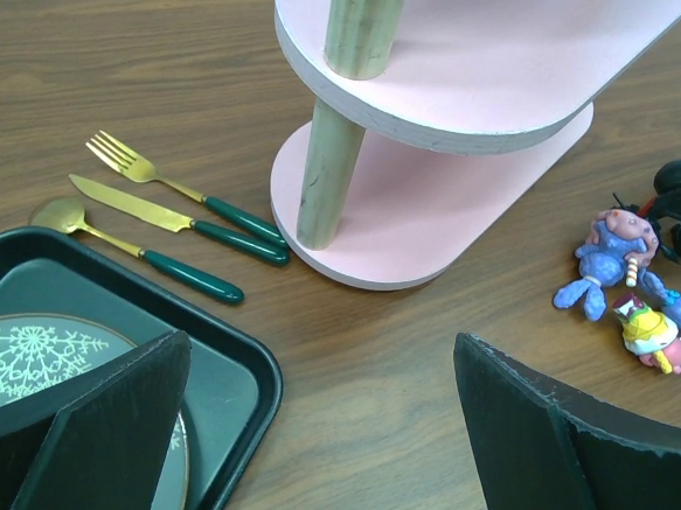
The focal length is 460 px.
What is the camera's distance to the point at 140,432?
0.110 m

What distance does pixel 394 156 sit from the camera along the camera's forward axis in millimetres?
409

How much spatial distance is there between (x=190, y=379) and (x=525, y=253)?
1.000 ft

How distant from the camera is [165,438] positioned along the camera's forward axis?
0.126m

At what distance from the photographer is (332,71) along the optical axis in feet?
0.684

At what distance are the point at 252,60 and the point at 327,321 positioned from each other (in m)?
0.297

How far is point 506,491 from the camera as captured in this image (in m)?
0.101

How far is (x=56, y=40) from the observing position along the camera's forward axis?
0.455m

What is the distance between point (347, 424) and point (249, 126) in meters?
0.285

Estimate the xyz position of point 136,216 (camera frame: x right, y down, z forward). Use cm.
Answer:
(-16.7, -3.1, 37.2)

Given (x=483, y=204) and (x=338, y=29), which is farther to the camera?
(x=483, y=204)

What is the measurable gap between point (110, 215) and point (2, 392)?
149mm

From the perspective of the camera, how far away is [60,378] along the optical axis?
296mm

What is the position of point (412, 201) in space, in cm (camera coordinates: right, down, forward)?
(6.2, -4.6, 38.9)

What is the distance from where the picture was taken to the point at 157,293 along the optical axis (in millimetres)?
320

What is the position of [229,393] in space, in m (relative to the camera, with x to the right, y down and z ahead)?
(-0.078, 0.098, 0.319)

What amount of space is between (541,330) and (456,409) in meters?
0.106

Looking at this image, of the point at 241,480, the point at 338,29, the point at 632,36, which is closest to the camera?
the point at 338,29

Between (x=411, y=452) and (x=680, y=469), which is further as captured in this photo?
(x=411, y=452)

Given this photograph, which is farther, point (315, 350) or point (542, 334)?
point (542, 334)

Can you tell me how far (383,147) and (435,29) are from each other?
0.178 meters

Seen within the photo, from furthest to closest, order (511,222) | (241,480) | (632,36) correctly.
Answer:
(511,222)
(241,480)
(632,36)

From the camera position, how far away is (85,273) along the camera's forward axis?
1.112 ft
